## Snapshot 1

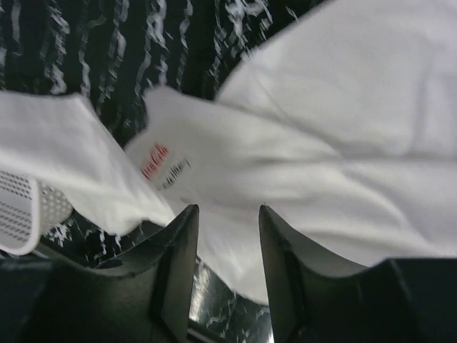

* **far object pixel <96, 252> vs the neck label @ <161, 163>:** pixel <96, 252>
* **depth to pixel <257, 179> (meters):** 0.30
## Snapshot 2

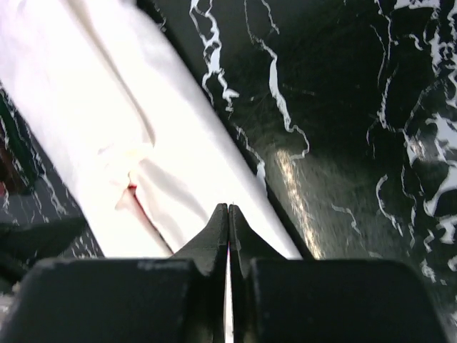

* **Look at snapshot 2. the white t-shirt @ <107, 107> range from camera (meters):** 0.26
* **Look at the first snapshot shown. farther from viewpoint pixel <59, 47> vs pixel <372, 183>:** pixel <59, 47>
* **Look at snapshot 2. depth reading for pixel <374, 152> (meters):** 0.17
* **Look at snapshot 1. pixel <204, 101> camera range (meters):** 0.34
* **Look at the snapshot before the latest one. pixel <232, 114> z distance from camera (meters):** 0.32
